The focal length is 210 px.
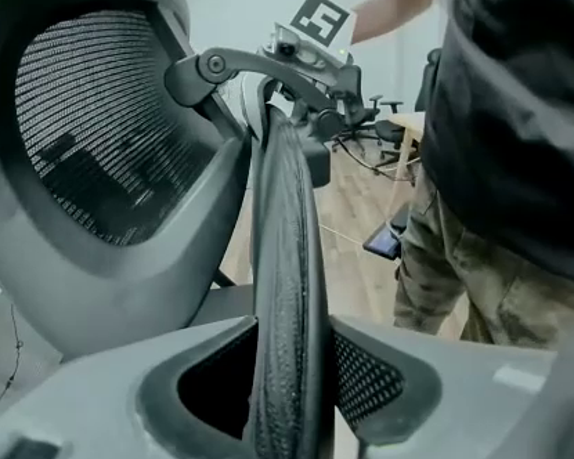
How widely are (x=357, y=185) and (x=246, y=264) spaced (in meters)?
1.18

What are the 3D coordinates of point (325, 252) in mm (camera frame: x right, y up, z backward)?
(248, -148, -1335)

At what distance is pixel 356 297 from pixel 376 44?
2877mm

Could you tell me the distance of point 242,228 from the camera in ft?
5.43

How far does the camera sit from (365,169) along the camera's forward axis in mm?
2000

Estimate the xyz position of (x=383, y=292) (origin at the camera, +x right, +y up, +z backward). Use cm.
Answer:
(52.3, -34.6, -106.5)

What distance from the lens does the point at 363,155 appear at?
222.2 centimetres

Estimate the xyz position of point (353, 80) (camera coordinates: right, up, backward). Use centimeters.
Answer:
(64.4, 142.9, -170.5)

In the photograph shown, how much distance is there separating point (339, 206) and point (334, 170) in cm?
60.0

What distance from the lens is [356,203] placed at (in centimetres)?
163.3

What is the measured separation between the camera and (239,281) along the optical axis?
1278mm

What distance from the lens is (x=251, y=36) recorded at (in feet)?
6.45

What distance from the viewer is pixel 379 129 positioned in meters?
1.69

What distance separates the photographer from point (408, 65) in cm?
178.0

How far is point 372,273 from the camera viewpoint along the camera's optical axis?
3.824 ft

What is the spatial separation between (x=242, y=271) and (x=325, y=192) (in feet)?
3.25
